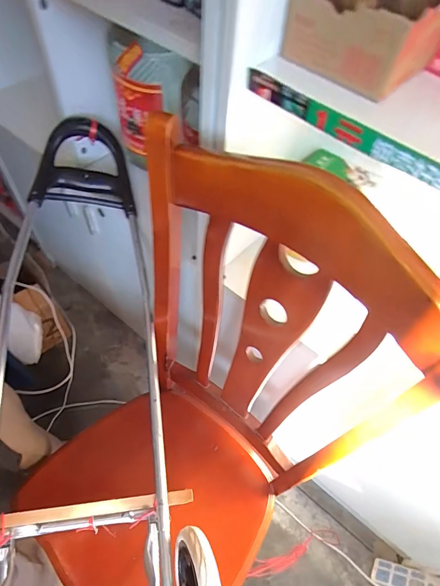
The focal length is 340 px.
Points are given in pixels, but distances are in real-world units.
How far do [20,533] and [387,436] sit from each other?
2.511ft

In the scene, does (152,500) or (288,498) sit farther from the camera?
(288,498)

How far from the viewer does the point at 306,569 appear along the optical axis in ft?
2.796

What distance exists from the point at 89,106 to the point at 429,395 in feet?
3.954

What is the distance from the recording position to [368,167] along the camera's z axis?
683mm

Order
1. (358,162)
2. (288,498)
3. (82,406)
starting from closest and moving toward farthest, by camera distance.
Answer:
(358,162) → (288,498) → (82,406)

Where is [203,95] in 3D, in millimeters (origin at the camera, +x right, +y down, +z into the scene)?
(-22, -238, 493)

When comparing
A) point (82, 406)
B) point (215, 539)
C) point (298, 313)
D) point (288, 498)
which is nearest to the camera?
point (298, 313)

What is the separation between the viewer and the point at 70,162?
0.891 metres

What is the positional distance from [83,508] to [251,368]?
0.327m

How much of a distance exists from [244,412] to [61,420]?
77.4 centimetres

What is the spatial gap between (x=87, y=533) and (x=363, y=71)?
810 mm

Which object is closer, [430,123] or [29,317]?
[430,123]

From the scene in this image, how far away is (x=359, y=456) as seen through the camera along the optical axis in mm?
795

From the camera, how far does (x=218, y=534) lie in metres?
0.581

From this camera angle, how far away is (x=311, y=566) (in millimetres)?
857

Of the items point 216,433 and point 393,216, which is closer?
point 393,216

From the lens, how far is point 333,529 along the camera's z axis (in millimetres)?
933

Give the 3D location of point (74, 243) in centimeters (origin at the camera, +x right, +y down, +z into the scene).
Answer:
(-48.3, -13.5, 116.1)

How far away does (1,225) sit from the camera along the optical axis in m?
1.738

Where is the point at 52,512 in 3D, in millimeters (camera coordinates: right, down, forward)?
(-238, 315, 422)

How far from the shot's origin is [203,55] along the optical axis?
453 mm

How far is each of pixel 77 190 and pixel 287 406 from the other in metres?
0.644
